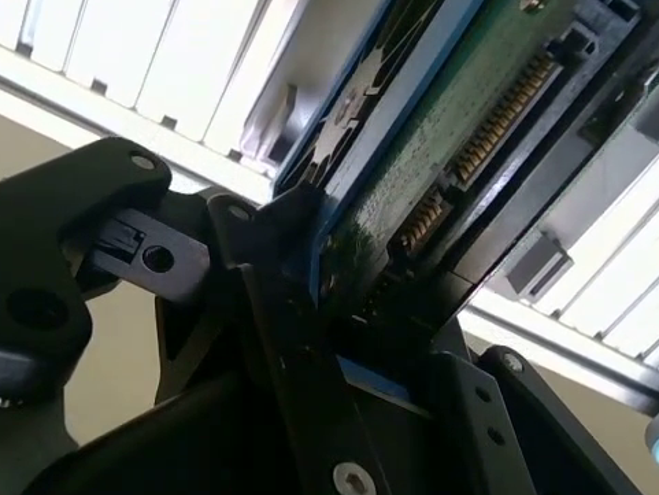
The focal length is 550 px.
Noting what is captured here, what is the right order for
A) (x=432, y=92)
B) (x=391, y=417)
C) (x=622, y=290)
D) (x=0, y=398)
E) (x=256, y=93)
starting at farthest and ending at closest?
(x=622, y=290), (x=256, y=93), (x=432, y=92), (x=391, y=417), (x=0, y=398)

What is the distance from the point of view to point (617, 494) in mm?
94

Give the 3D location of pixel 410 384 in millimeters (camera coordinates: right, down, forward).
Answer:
(17, 28, 112)

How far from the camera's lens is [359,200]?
12.7cm

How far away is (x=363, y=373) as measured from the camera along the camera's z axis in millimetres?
107

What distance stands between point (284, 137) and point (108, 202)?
8.33 inches

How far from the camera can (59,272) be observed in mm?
75

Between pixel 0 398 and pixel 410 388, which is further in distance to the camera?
pixel 410 388

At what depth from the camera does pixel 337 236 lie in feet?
0.42

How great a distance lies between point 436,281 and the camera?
0.356 ft

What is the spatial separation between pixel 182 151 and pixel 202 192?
0.644 ft

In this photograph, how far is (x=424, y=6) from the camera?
0.477 ft

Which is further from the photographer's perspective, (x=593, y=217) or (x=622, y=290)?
(x=622, y=290)

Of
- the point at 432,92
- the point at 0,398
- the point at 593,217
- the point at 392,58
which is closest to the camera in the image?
the point at 0,398

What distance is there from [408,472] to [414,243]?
0.141ft

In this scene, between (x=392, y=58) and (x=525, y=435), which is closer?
(x=525, y=435)

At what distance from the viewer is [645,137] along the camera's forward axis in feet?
0.97

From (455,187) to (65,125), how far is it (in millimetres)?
268

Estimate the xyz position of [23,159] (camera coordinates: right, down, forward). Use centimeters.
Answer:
(-17.9, -5.1, 31.1)

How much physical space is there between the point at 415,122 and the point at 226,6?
0.631 ft

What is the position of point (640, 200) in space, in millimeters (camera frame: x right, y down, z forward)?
(185, -28, 324)

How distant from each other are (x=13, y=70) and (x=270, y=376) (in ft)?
0.95

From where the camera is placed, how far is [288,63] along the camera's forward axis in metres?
0.28
